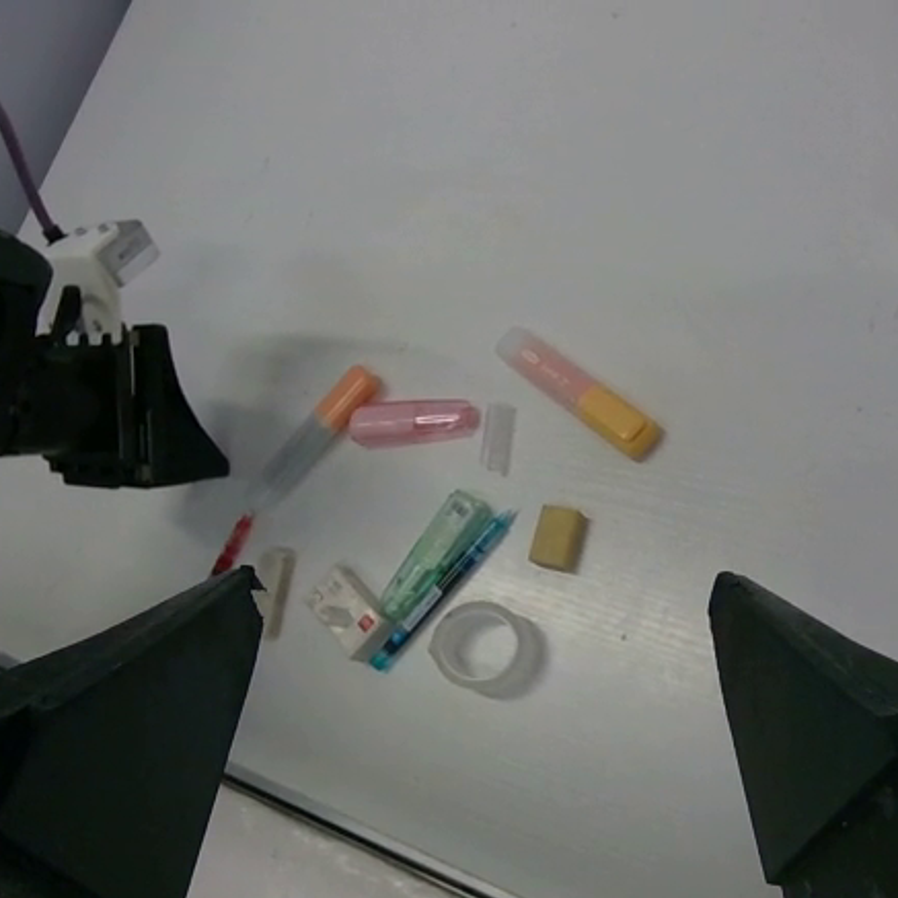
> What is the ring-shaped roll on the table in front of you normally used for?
It looks like a roll of clear tape, which is normally used for sticking things together.
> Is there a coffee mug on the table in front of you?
No, there is no coffee mug on the table.
> Would moving the gripper 0.1 metres in its pointing direction leave it still before the white-red packet at (342, 609)? Answer yes or no.
Yes.
> so is the white-red packet at (342, 609) left of the tool tip or what
Answer yes or no.
Yes.
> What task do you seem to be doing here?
Picking up or sorting stationery on a table
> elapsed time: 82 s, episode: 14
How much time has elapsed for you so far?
82 seconds
